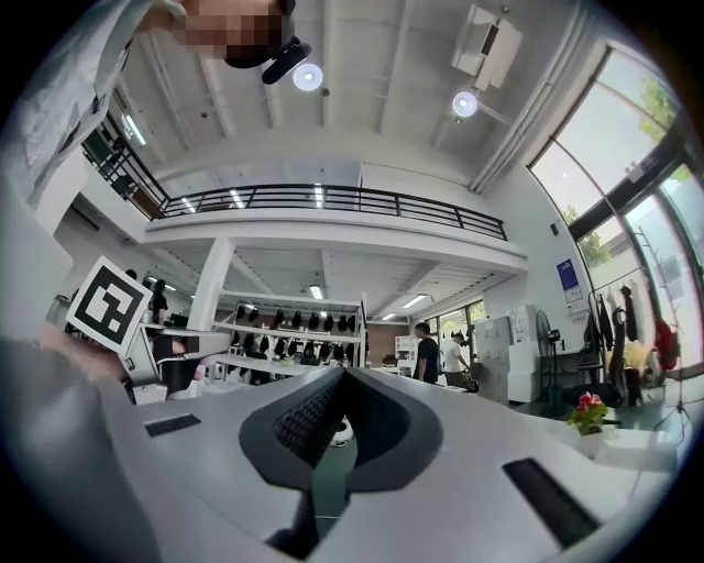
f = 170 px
How far is the spot at (327, 285) from me, looking through this camera (feet)? A rough figure will do.
13 feet
How far is the spot at (243, 210) from me, looking through this camera (feet)? A rough figure will do.
7 feet
How far is the spot at (396, 261) from me, looking through this camera (feet)? A rough figure will do.
10 feet
How far is the spot at (386, 140) from me, looking through this camera (feet)? A rough figure will do.
11 feet
How far is the spot at (350, 132) from me, looking through this camera (feet)? A rough figure will do.
11 feet
How far is the spot at (394, 344) from me, looking through this camera (feet)? A rough figure will do.
21 feet
